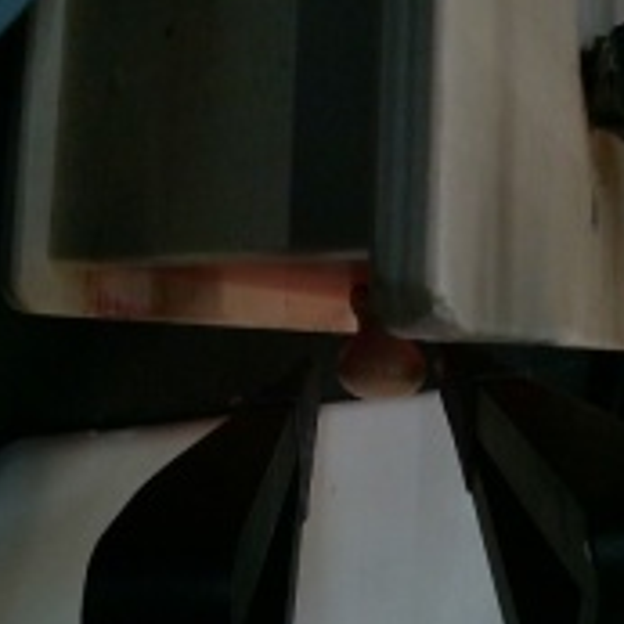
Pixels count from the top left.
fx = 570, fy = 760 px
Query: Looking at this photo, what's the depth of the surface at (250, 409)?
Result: 4.5 in.
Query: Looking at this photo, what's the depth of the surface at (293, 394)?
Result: 4.7 in.
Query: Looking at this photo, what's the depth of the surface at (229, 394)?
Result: 6.9 in.
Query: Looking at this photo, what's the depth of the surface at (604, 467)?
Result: 3.1 in.
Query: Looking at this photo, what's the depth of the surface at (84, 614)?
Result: 2.9 in.
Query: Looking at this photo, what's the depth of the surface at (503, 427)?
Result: 3.9 in.
